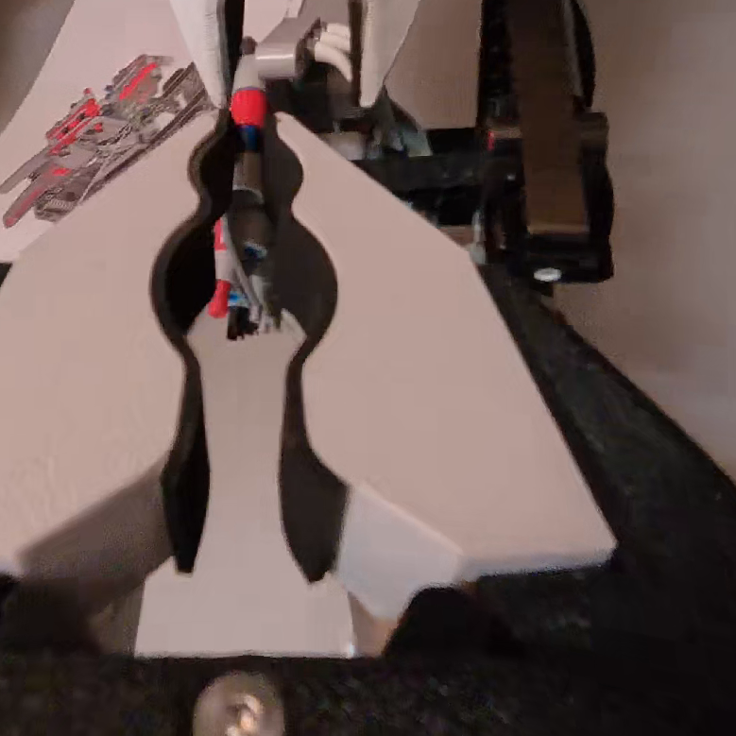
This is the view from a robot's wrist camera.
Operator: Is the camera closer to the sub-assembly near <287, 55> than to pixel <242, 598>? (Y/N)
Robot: Y.
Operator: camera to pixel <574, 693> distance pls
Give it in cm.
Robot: 6.2 cm from the camera.
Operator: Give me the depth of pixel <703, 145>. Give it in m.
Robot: Pixel <703, 145> sits about 0.306 m away.
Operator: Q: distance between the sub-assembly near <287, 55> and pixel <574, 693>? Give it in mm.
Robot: 116 mm
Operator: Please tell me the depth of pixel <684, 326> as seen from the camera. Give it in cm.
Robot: 29.1 cm.
